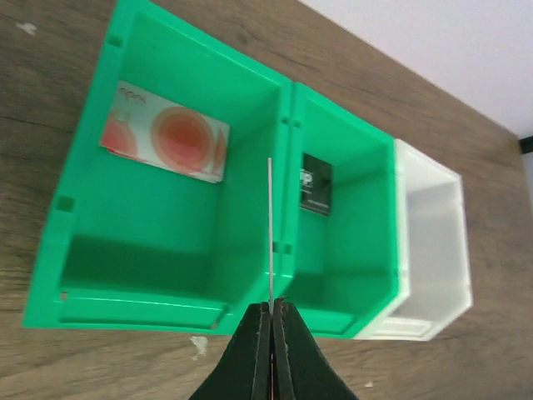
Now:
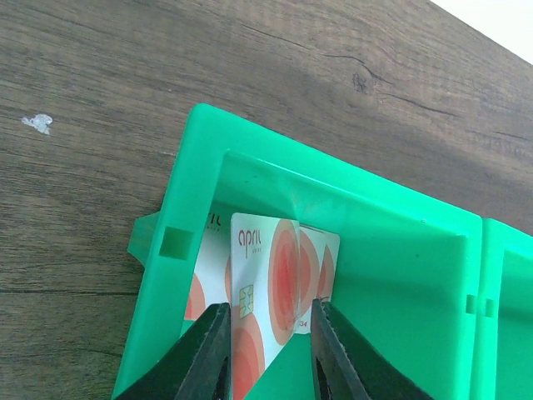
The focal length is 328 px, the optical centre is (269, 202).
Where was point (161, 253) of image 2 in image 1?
[109, 42]
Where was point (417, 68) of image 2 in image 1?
[285, 36]
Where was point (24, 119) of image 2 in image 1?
[17, 24]
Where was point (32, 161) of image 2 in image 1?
[24, 48]
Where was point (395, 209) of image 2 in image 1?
[233, 60]
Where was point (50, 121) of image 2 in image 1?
[34, 28]
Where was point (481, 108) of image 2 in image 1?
[336, 69]
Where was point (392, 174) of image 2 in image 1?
hidden
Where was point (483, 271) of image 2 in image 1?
[292, 105]
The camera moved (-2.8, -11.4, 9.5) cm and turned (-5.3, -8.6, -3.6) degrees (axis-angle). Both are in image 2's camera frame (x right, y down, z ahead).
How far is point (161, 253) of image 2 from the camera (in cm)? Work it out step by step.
Same point in image 1: (109, 42)
Lens distortion: small
Corrected for the turn = (109, 42) rotated by (5.3, 8.6, 3.6) degrees = (171, 5)
Parallax in y = 5 − 253 = -248 px
Pixels from centre = 5 − 202 = -197 px
Depth = (focal length × move down − pixels from centre × move ahead) / parallax = (328 × (-11.4) − (-197) × 9.5) / (-248) = (-3739.2 − (-1871.5)) / (-248) = -1867.7 / (-248) = 7.5 cm
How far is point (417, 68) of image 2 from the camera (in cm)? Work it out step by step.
Same point in image 1: (285, 36)
Lens distortion: small
Corrected for the turn = (285, 36) rotated by (5.3, 8.6, 3.6) degrees = (350, -5)
Parallax in y = -5 − 68 = -73 px
Pixels from centre = -5 − 202 = -207 px
Depth = (focal length × move down − pixels from centre × move ahead) / parallax = (328 × (-11.4) − (-207) × 9.5) / (-73) = (-3739.2 − (-1966.5)) / (-73) = -1772.7 / (-73) = 24.3 cm
